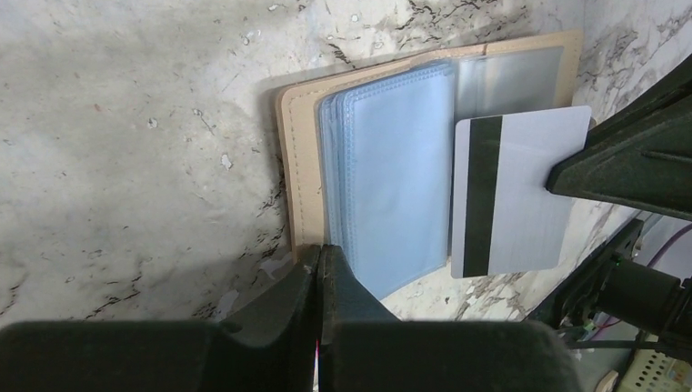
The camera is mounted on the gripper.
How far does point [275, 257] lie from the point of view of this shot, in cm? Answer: 14.3 cm
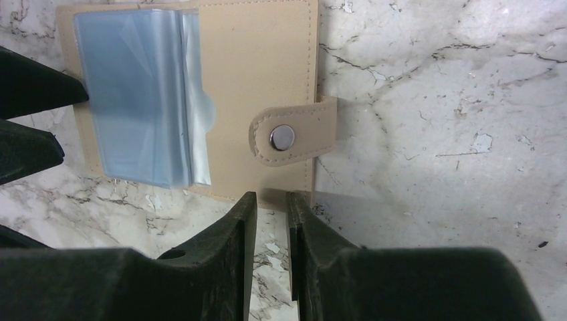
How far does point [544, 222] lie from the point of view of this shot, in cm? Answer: 11.3 cm
